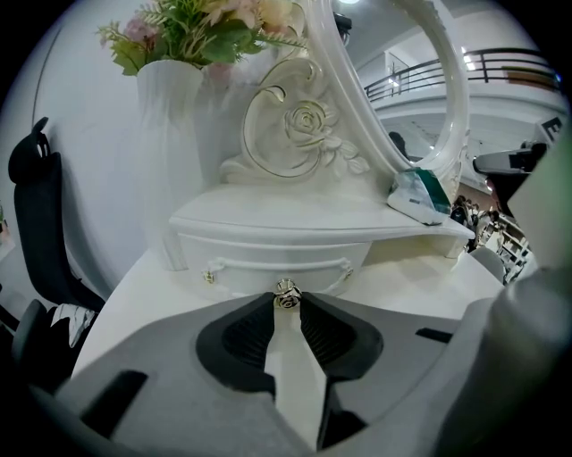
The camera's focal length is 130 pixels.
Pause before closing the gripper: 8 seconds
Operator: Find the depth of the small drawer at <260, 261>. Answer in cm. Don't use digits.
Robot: Eleven centimetres
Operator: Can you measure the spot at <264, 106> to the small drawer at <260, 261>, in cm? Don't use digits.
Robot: Twenty centimetres
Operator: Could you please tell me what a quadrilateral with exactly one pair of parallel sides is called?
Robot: It is called a trapezoid, or a trapezium in British English.
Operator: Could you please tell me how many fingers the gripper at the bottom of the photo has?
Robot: The gripper has two fingers.
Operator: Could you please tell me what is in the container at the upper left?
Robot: A bunch of flowers
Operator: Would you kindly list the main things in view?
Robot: Dressing table, mirror, vase, flowers, drawer, black chair, gripper
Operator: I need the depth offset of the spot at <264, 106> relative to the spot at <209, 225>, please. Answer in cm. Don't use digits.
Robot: Six centimetres
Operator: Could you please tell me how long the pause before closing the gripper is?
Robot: 8 seconds
